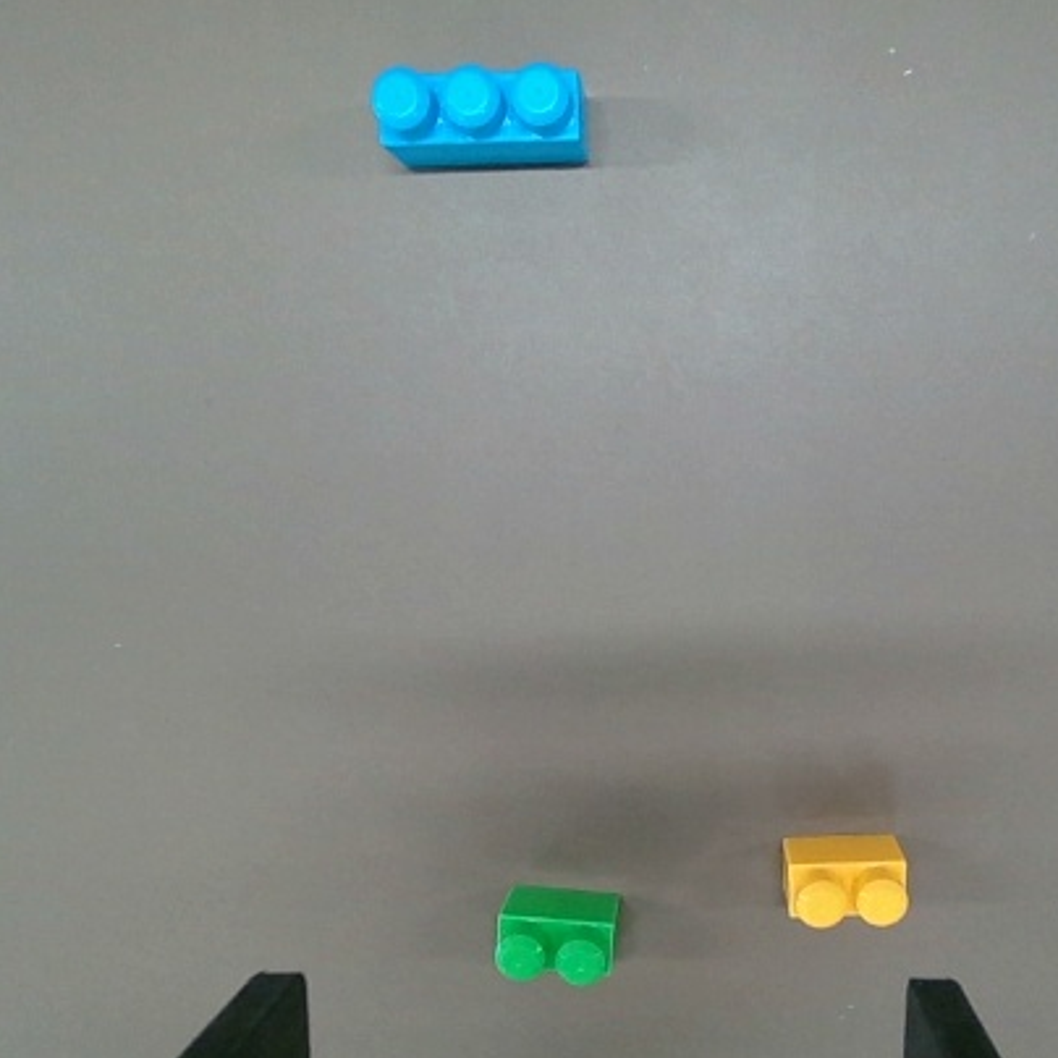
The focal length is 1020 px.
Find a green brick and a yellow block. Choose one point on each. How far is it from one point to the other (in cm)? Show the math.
Green brick: pixel (559, 933), depth ≈ 53.6 cm
Yellow block: pixel (844, 878), depth ≈ 53.0 cm
Difference across the image ≈ 15.3 cm
Depth difference = 53.6 − 53.0 = 0.6 cm
Total distance = √(difference across the image² + depth difference²) = √(15.3² + 0.6²) = 15.3 cm
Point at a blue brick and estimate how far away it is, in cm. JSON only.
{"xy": [477, 111], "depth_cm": 45.7}
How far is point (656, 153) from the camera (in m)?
0.504
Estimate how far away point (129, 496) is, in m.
0.539
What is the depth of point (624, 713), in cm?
55.7
